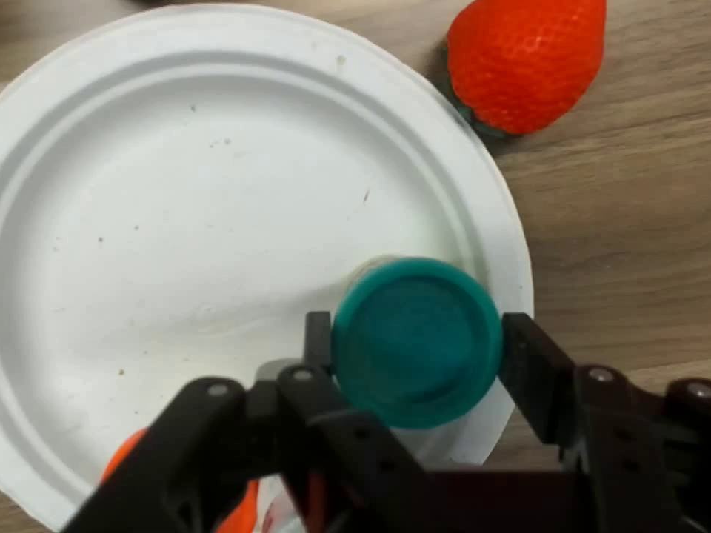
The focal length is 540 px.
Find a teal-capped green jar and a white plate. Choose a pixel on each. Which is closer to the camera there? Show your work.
Teal-capped green jar: pixel (417, 320), depth ≈ 16.3 cm
White plate: pixel (219, 152), depth ≈ 20.0 cm
Comparison: 16.3 < 20.0
Answer: teal-capped green jar
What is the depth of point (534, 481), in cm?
9.3
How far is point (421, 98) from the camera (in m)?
0.178
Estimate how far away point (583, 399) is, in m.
0.113
